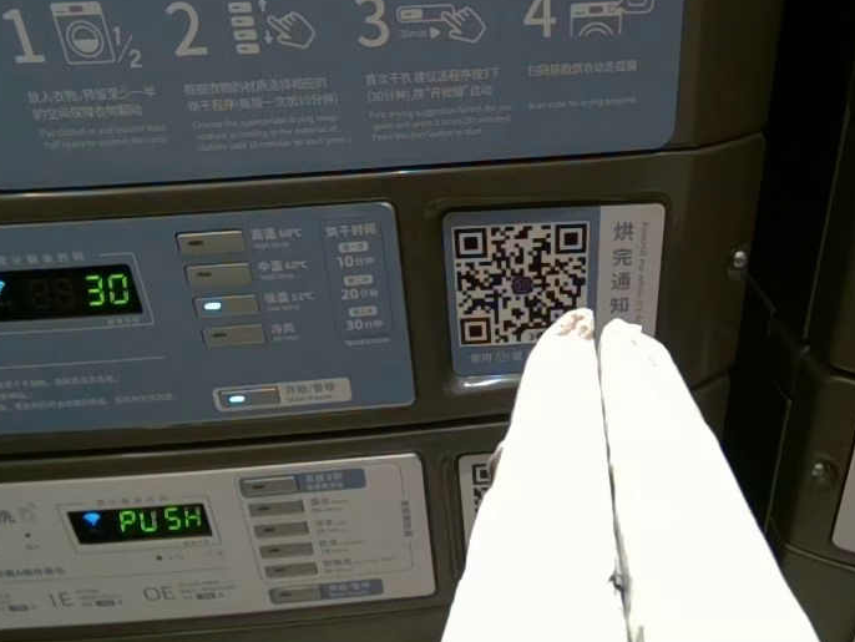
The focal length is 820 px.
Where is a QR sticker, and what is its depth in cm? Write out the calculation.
Location: (517, 261)
Edge pixels: (455, 285), (587, 282)
Size in pixels = sqrt((587 - 455)**2 + (285 - 282)**2) = 132 px
True size ~ 6.2 cm
Distance = focal length * true size / size in pixels = 820 * 6.2 / 132 = 38.5 cm
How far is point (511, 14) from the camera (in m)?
0.316
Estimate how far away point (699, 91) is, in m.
0.347
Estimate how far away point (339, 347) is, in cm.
38.4
